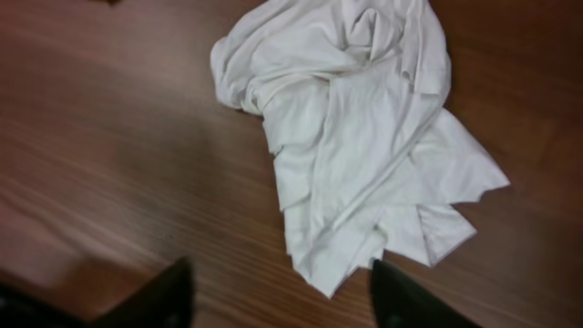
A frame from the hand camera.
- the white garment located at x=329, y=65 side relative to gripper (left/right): right
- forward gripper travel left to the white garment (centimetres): 25.9
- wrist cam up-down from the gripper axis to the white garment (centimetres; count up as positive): 3.6
